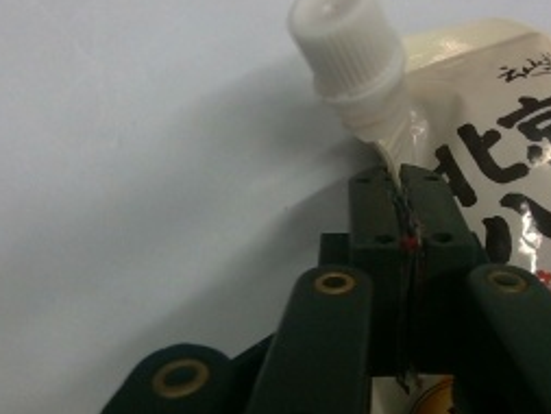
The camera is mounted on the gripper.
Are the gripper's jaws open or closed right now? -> The gripper's jaws are closed, or very nearly so, at the neck of the pouch.
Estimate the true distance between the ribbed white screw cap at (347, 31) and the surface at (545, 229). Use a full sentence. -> distance from the ribbed white screw cap at (347, 31) to the surface at (545, 229) is roughly 5.7 centimetres
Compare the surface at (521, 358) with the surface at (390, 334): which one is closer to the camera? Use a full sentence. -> Of the surface at (521, 358) and the surface at (390, 334), the lower depth value goes to the surface at (521, 358).
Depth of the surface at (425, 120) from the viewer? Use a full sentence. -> As far as I can tell, the surface at (425, 120) is 9.3 centimetres from the camera.
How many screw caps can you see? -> Just one.
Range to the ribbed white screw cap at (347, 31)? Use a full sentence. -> The ribbed white screw cap at (347, 31) has a depth from the camera of 7.2 centimetres.
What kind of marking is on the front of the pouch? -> It has large black Chinese characters printed on a pale background.
